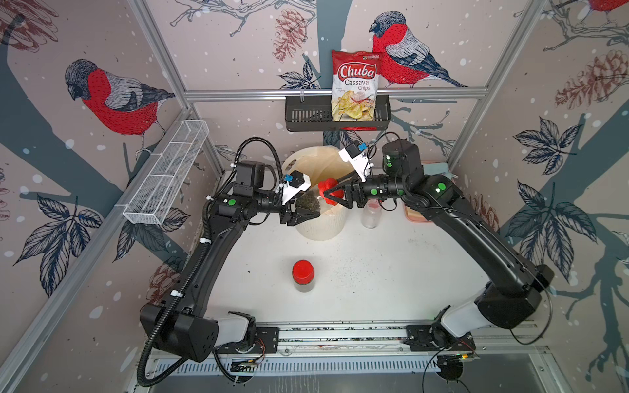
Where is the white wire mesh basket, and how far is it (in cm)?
(166, 169), 81.1 cm
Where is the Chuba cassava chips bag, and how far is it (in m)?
(354, 74), 0.858 m
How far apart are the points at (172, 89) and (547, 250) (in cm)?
140.3
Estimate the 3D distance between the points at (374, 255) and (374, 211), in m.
0.172
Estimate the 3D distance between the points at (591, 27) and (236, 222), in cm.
99.4
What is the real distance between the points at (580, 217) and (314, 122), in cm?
93.9
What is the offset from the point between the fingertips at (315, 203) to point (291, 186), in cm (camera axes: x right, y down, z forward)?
-5.5, -4.8, -10.2
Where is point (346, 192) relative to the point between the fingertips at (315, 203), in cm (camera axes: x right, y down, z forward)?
7.4, -3.5, -12.4
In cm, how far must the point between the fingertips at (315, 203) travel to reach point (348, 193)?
15.2
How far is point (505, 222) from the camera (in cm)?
90.0
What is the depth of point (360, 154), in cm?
53.9
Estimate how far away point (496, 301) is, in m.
0.435
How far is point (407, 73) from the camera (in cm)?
92.9
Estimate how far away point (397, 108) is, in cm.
104.8
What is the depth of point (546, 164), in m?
0.731
